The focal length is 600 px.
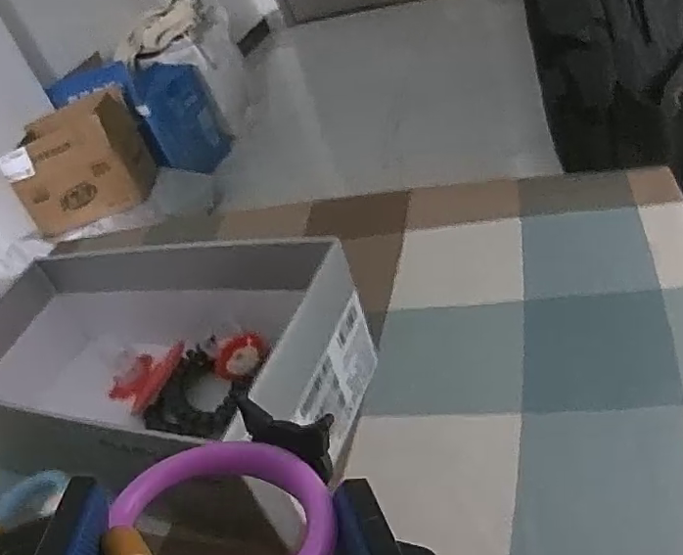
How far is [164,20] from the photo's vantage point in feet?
4.574

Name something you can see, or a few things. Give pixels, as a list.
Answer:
- purple bracelet (221, 548)

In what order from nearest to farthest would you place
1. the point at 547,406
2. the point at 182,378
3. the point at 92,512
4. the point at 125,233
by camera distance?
1. the point at 92,512
2. the point at 547,406
3. the point at 182,378
4. the point at 125,233

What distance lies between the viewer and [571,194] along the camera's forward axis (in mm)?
309

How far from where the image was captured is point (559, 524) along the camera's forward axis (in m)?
0.174

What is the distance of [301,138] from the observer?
61.06 inches

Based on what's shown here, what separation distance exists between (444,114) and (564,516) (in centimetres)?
136.4

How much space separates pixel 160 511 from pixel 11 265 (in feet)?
3.822

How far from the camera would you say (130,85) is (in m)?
1.273

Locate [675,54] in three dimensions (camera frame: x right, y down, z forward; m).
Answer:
(0.255, -0.167, 0.379)

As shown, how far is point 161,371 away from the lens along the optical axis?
0.832ft

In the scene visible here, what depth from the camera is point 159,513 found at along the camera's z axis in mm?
212

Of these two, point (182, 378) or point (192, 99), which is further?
point (192, 99)

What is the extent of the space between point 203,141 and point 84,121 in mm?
426

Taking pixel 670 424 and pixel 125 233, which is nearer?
pixel 670 424

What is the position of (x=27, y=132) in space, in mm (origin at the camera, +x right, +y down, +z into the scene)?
(-701, -350, 1224)

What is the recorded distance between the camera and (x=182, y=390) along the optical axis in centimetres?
25.3

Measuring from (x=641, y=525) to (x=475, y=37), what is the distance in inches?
74.61
